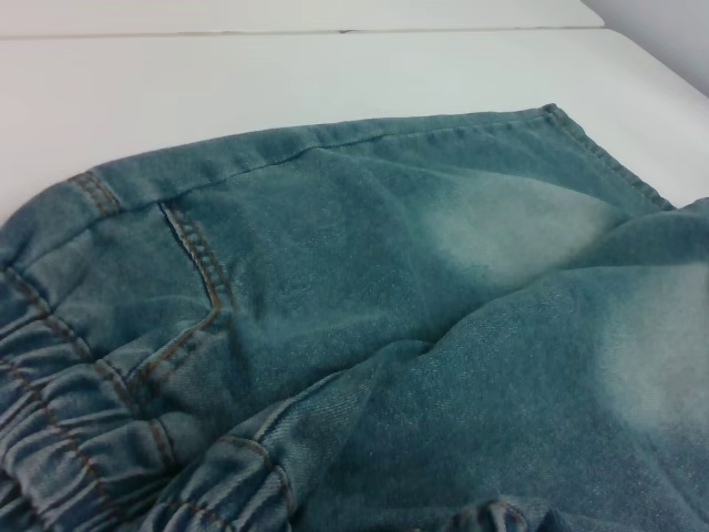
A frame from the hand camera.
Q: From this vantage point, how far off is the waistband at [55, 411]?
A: About 20.8 cm from the camera.
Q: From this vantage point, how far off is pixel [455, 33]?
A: About 59.7 cm from the camera.
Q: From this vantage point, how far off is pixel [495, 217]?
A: About 39.6 cm from the camera.
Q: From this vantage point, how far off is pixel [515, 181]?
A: About 43.4 cm from the camera.
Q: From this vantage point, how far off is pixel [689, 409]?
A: About 32.8 cm from the camera.
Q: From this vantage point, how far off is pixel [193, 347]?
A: About 24.2 cm from the camera.
